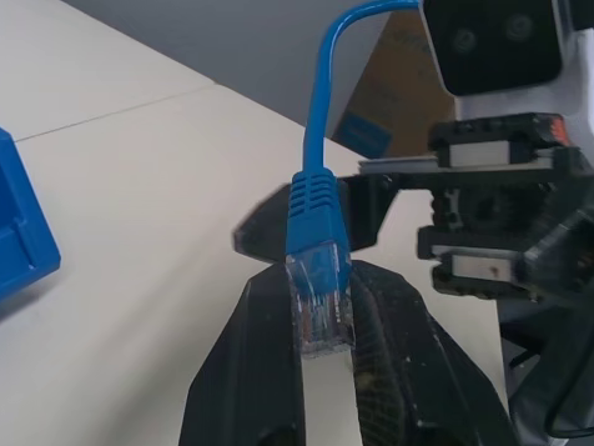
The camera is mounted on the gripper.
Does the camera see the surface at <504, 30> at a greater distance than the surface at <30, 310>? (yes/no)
No.

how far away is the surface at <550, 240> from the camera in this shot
4.9 inches.

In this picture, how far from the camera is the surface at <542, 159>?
5.8 inches.

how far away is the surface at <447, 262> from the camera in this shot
6.2 inches.

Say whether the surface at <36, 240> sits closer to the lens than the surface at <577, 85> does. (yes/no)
No.

